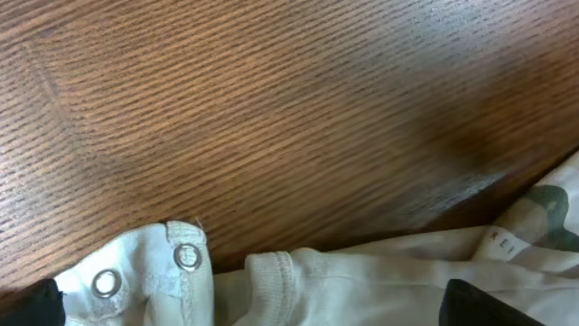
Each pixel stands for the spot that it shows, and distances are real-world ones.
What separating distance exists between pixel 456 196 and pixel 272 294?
89 millimetres

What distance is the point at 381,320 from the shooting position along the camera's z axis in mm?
142

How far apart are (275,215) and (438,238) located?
0.069 m

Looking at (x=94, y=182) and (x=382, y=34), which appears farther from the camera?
(x=382, y=34)

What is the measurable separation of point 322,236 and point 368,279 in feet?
0.073

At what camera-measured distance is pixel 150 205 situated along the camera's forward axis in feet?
0.423

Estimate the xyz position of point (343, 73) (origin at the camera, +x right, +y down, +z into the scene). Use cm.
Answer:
(1.9, -3.3, 14.5)

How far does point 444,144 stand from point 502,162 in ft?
0.099

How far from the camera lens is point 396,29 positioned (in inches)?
5.87

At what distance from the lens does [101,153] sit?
12.2 cm

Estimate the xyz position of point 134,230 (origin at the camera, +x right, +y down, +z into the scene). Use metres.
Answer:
(-0.052, 0.023, 0.128)

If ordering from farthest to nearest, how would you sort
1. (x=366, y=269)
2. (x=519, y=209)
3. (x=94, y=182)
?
(x=519, y=209) → (x=366, y=269) → (x=94, y=182)

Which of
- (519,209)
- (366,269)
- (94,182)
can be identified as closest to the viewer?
(94,182)

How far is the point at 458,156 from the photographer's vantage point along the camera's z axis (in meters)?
0.165

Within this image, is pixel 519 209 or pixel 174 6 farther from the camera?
pixel 519 209

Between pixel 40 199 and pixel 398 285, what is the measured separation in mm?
126

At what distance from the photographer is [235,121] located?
0.134 m

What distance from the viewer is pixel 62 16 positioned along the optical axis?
0.113m

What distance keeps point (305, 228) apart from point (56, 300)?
0.085 m

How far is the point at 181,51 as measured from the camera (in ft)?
0.413

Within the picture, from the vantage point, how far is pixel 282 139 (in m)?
0.141

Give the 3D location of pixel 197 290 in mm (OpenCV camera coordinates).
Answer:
(-30, 42, 127)

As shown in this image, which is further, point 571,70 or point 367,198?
point 571,70
